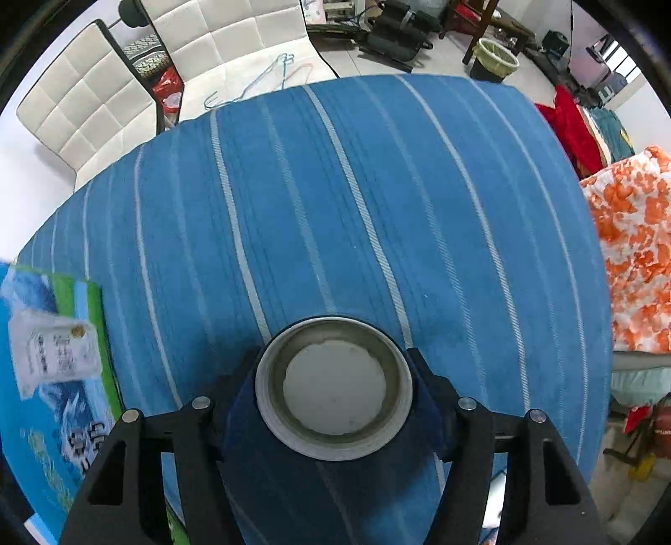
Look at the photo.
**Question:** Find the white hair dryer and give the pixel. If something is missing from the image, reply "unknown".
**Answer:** unknown

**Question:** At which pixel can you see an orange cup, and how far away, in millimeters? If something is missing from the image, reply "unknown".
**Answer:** unknown

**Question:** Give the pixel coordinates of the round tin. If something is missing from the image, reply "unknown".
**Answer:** column 334, row 388

